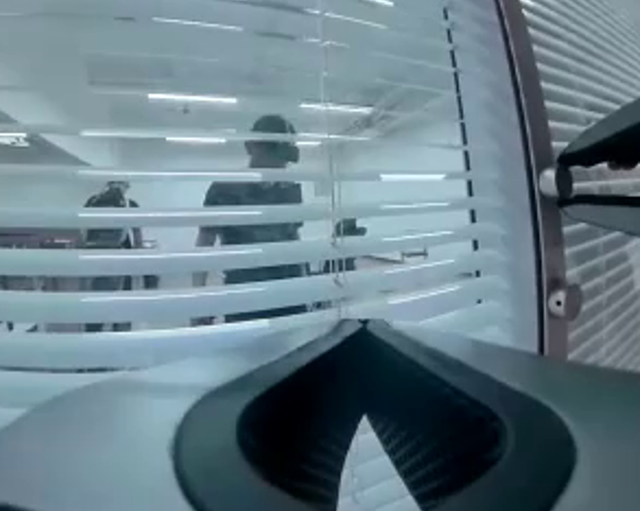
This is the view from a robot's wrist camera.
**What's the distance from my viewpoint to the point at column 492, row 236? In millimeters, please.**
Estimated at 217 millimeters.

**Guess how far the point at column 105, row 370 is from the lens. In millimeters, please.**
Looks like 155 millimeters.

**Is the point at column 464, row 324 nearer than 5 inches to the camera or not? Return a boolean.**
false

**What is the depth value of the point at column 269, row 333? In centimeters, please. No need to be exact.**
About 17 centimeters.

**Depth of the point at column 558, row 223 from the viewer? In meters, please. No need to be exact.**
0.23 meters.

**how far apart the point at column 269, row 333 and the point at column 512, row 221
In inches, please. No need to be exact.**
Roughly 7 inches in a straight line.

